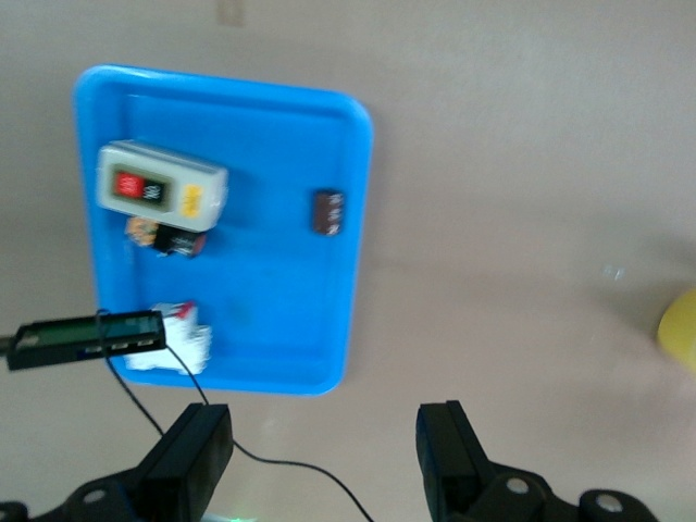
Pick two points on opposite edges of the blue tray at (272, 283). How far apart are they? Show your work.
Actual size ≈ 26.3 cm
Opposite edges: (88, 218), (358, 248)
Size in the image = √((358 - 88)² + (248 - 218)²) = 272 px
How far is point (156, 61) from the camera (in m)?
0.379
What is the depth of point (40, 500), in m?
0.586
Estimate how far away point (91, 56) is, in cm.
37.6
